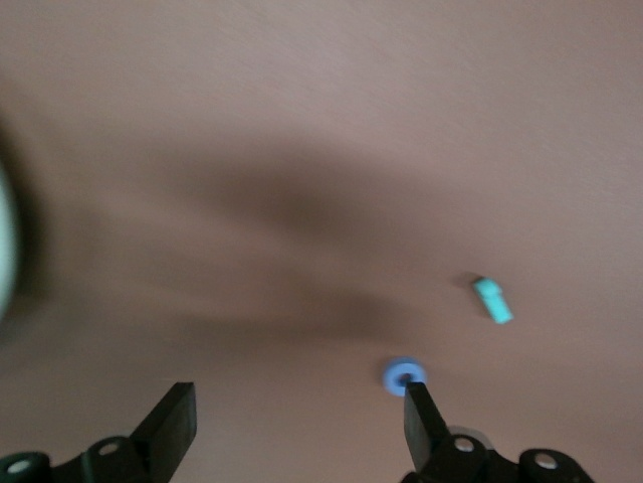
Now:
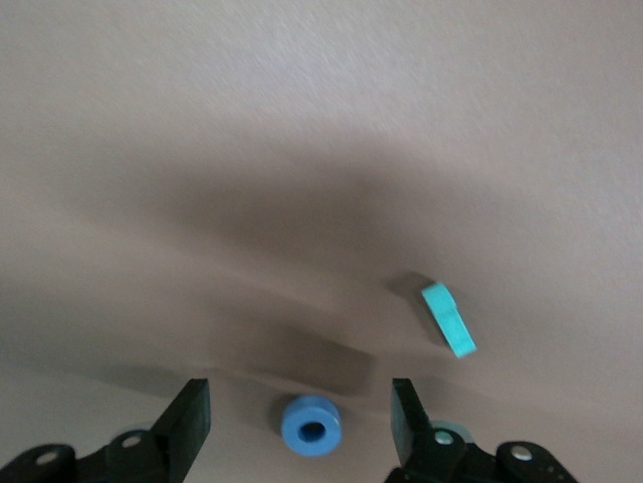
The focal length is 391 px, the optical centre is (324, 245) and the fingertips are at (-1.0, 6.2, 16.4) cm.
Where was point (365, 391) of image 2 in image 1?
[438, 351]
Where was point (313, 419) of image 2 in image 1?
[406, 371]
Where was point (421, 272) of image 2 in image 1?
[474, 271]
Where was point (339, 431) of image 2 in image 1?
[425, 377]
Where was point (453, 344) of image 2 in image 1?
[495, 315]
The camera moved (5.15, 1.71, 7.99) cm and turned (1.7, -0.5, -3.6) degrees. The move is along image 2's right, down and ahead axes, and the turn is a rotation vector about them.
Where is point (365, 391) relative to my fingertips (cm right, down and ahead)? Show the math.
In image 1: (438, 351)
Lens distortion: small
Without the rotation = (438, 351) rotated by (-1.7, 0.5, 3.6) degrees = (435, 371)
Shift in x = 435 - 365 = 70 px
Pixels from centre = 435 - 324 = 111 px
Depth = (focal length * move right - pixels from centre * move ahead) / shift = (391 * 5.15 - 111 * 7.99) / 70 = (2013.65 - 886.89) / 70 = 1126.76 / 70 = 16.1 cm
Right of the camera = (x - centre x) * depth / focal length = (365 - 324) * 16.1 / 391 = 1.7 cm
Down from the camera = (y - centre y) * depth / focal length = (391 - 245) * 16.1 / 391 = 6.0 cm
Offset = (right, down, depth) - fingertips = (1.7, 6.0, 16.1) - (-1.0, 6.2, 16.4) = (2.7, -0.2, -0.3) cm
Is that point where the fingertips would close? maybe
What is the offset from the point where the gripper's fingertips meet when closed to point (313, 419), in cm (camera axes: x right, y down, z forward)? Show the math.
In image 1: (406, 371)
Lens distortion: small
Without the rotation = (406, 371) rotated by (-1.7, 0.5, 3.6) degrees = (402, 389)
Shift in x = 402 - 313 = 89 px
Pixels from centre = 402 - 324 = 78 px
Depth = (focal length * move right - pixels from centre * move ahead) / shift = (391 * 5.15 - 78 * 7.99) / 89 = (2013.65 - 623.22) / 89 = 1390.43 / 89 = 15.6 cm
Right of the camera = (x - centre x) * depth / focal length = (313 - 324) * 15.6 / 391 = -0.4 cm
Down from the camera = (y - centre y) * depth / focal length = (419 - 245) * 15.6 / 391 = 6.9 cm
Offset = (right, down, depth) - fingertips = (-0.4, 6.9, 15.6) - (-1.0, 6.2, 16.4) = (0.6, 0.7, -0.8) cm
Is that point where the fingertips would close? yes
